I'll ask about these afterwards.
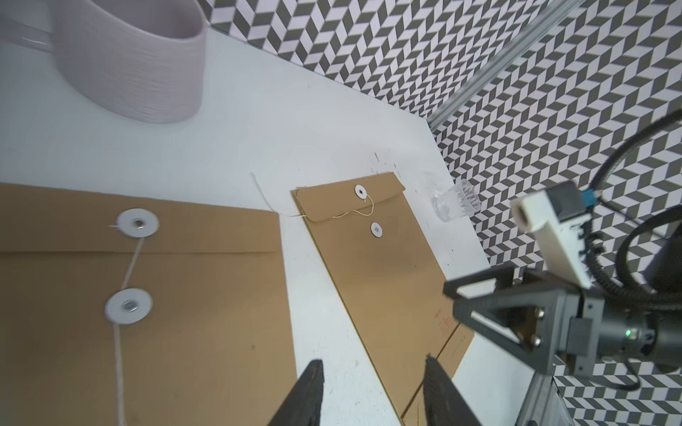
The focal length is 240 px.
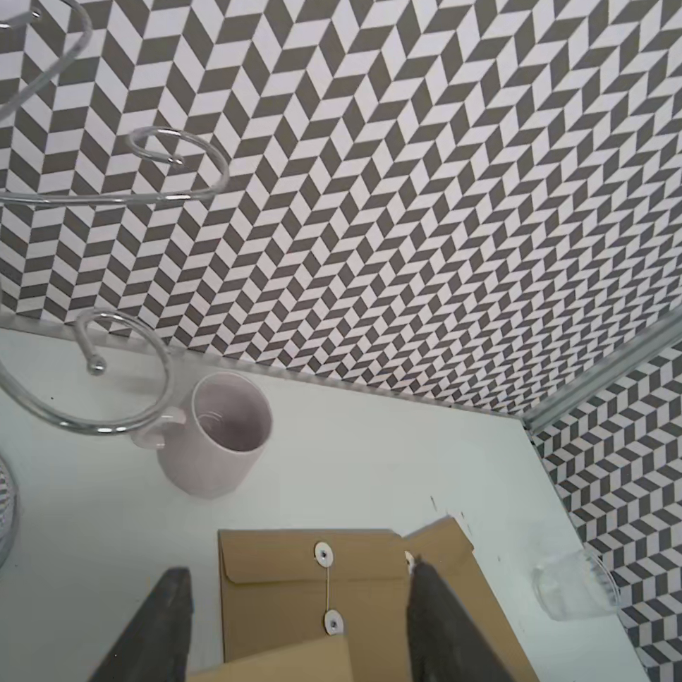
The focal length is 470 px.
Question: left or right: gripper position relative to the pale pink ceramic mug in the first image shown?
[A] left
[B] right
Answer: [B] right

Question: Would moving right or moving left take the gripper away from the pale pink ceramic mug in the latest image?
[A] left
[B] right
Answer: [B] right

